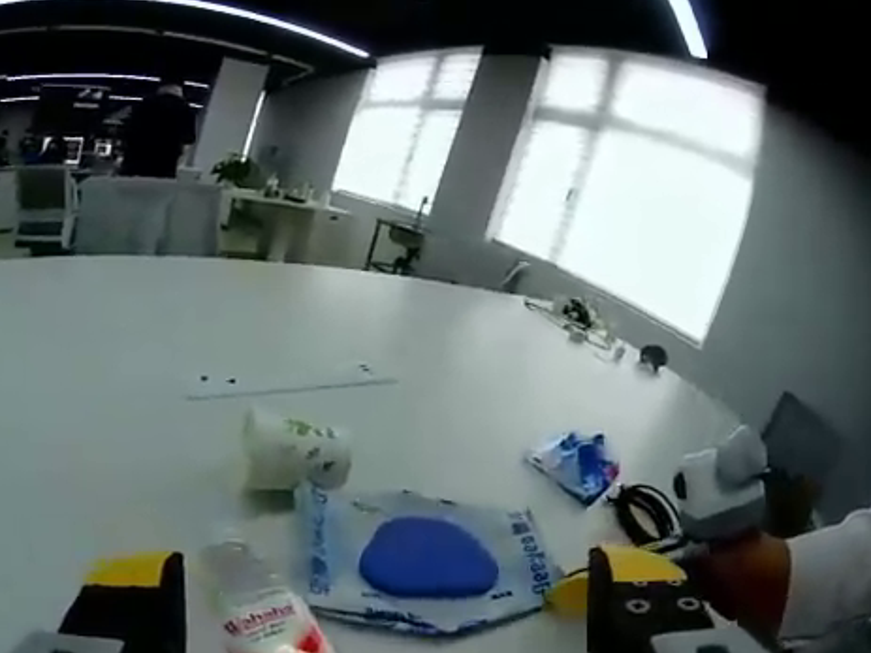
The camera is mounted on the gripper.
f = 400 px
If the paper cup seen at (290, 450) and the small blue packet seen at (574, 460) exchange spots in this image, where does the paper cup seen at (290, 450) sit relative to the small blue packet seen at (574, 460), left or right?

right

To push the paper cup seen at (290, 450) away from the small blue packet seen at (574, 460), which side of the paper cup seen at (290, 450) does my hand go on, left or right, from the camera's view?

right

A shout from the camera bounces off each object. Which of the paper cup seen at (290, 450) or the small blue packet seen at (574, 460) sends its echo back slower?

the small blue packet

